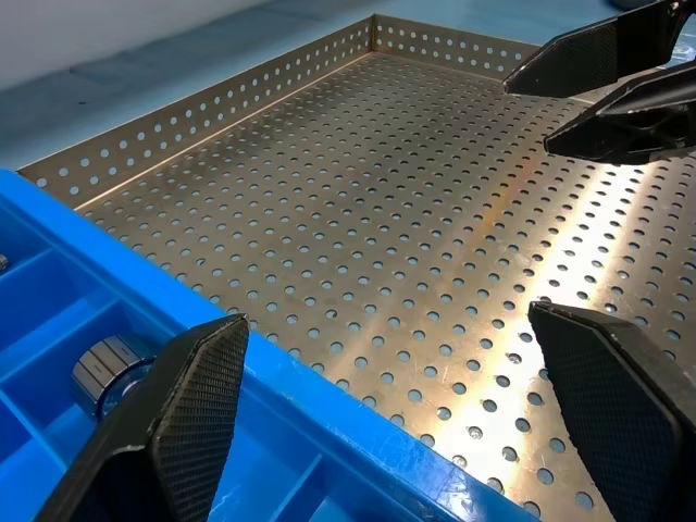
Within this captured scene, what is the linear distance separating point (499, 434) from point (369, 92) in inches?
14.51

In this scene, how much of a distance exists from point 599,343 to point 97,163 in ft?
1.180

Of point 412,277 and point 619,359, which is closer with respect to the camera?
point 619,359

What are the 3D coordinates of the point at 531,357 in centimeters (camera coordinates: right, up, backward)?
(9.5, -4.9, -22.3)

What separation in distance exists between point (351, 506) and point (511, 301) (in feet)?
0.495

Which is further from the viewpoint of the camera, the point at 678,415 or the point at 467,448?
the point at 467,448

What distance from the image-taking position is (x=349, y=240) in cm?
29.4

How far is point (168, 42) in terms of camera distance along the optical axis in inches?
21.11

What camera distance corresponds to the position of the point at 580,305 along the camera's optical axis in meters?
0.250

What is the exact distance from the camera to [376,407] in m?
0.207

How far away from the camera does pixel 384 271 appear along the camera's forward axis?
0.273 m

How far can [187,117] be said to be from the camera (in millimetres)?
373

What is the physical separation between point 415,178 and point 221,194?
153mm

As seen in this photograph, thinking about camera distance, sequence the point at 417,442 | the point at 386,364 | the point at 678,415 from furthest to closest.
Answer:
the point at 386,364 > the point at 417,442 > the point at 678,415

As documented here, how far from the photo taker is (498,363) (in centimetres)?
22.1

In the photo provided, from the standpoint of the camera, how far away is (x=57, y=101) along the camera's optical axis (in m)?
0.425

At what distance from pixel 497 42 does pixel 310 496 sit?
474mm

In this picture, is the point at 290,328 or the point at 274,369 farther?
the point at 290,328

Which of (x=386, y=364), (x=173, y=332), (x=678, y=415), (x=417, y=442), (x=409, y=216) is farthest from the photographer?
(x=409, y=216)

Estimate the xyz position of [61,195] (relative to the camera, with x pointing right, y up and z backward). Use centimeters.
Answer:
(-21.4, 5.2, -31.7)

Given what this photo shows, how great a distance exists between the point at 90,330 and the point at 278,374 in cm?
10.0

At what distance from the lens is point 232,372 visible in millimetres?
93

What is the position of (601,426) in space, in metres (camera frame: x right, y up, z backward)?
(0.045, -0.029, -0.076)
